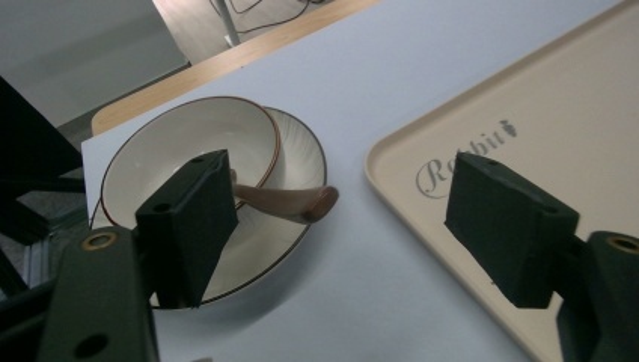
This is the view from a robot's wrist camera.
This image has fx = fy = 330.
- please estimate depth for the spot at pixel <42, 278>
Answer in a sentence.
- That's 109.6 cm.
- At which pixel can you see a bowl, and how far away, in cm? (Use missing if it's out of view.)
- <181, 151>, 24.8 cm
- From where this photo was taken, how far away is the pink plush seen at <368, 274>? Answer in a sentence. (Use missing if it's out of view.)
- missing
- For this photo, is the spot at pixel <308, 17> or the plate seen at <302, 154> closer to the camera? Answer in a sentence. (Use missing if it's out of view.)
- The plate seen at <302, 154> is in front.
